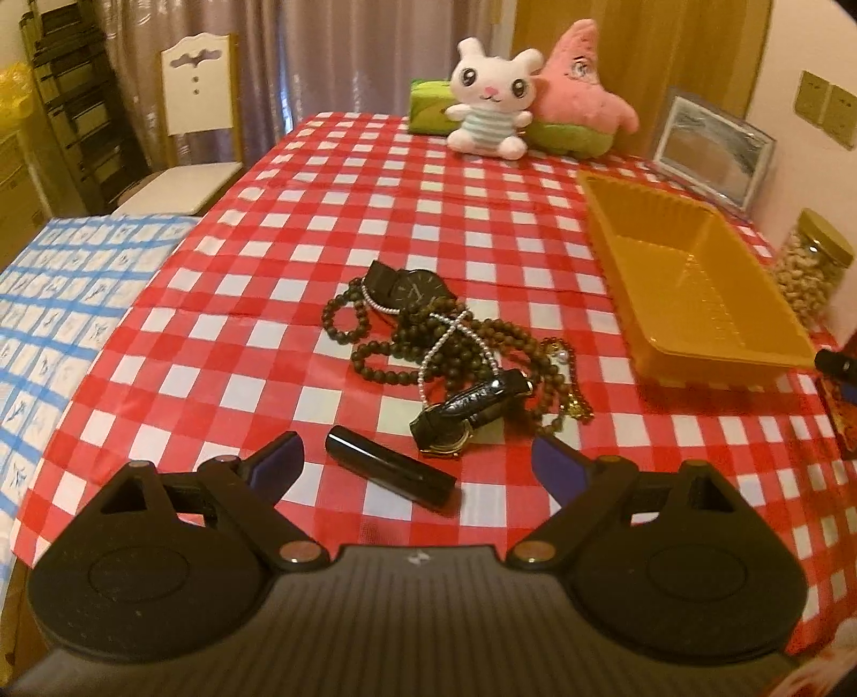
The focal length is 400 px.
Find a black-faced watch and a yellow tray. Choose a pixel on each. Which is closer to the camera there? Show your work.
Black-faced watch: pixel (394, 289), depth ~ 29.0 cm
Yellow tray: pixel (700, 311), depth ~ 33.7 cm
Depths: 29.0 < 33.7
Closer: black-faced watch
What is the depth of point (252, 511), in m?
0.07
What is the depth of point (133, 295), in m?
0.68
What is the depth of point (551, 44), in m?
0.51
